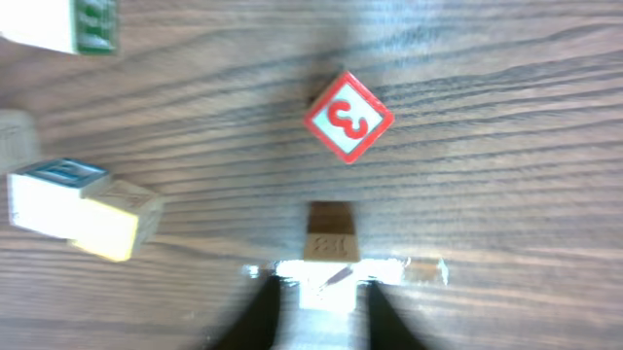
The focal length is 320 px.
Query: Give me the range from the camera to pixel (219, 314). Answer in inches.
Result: about 8.6 inches
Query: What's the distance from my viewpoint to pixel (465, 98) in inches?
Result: about 6.3 inches
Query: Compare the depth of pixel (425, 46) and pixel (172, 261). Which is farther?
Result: pixel (172, 261)
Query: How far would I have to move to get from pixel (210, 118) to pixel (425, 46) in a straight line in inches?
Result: about 4.6 inches
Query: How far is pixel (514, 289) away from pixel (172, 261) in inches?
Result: about 8.6 inches
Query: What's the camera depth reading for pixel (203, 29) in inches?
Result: about 6.2 inches
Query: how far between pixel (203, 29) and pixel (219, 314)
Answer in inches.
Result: about 7.1 inches
